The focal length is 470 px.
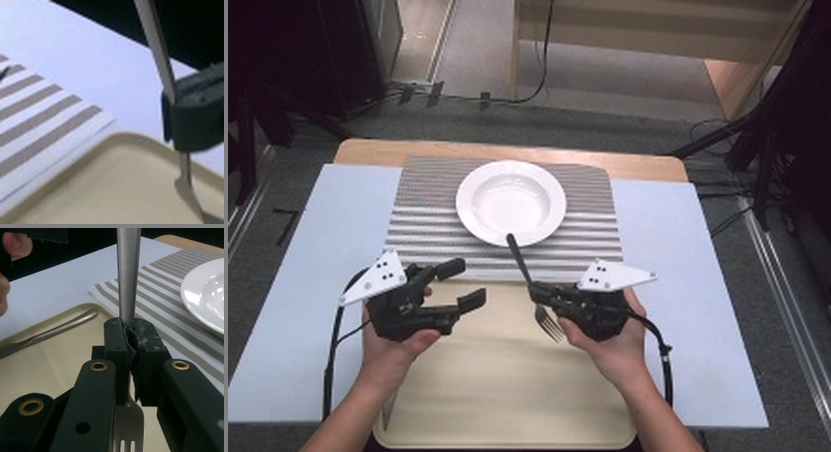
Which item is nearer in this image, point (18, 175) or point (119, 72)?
point (18, 175)

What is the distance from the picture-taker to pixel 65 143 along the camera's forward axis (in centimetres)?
37.4

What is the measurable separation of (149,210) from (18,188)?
9.2cm

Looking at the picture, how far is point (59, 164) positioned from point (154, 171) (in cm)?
7.6

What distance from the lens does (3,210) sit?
0.904 ft

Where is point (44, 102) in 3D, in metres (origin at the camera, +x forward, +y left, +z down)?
(0.417, 0.061, -0.009)

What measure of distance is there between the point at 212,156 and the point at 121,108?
0.09m

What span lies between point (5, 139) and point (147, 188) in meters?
0.11

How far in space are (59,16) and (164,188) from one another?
1.082ft

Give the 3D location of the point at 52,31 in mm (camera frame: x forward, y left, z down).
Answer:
(562, 73, -99)

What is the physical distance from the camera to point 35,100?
0.42 meters

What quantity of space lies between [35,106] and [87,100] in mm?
57

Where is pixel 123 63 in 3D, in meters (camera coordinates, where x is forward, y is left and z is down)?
(0.536, -0.013, -0.056)

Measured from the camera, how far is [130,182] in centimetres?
35.2

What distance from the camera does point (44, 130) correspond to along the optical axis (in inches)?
14.98

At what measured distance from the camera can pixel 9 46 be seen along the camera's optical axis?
49.3 centimetres

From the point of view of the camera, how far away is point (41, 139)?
1.215ft

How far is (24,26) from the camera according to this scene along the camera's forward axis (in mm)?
547

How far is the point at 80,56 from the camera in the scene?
520 mm
